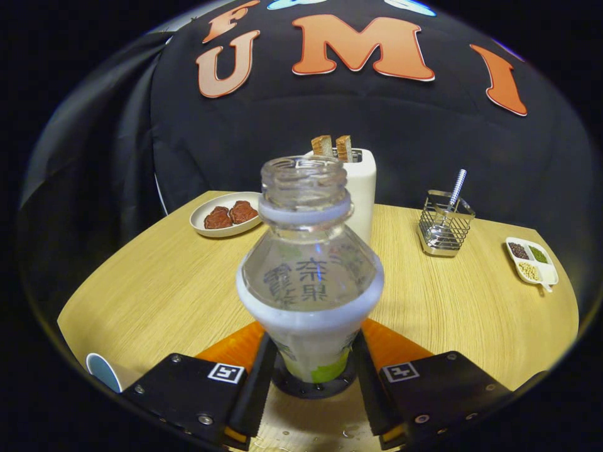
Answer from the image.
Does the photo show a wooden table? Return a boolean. True
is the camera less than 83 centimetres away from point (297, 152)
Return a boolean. True
